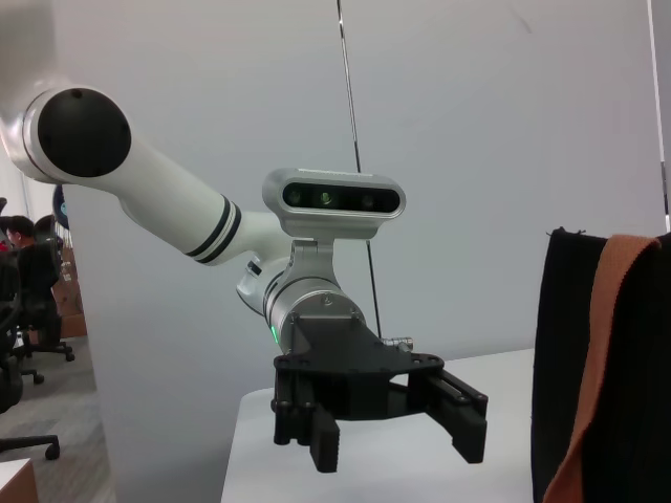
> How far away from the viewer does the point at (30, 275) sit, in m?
3.177
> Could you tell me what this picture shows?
A white robot arm with a black gripper and a mounted camera reaches over a white table in front of grey panels, with dark cloth on the right and an office area in the background on the left.
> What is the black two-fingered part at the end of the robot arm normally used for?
It is used to grip and hold objects.
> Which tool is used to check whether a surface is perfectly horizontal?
A spirit level
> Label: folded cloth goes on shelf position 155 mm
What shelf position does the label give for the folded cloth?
155 mm
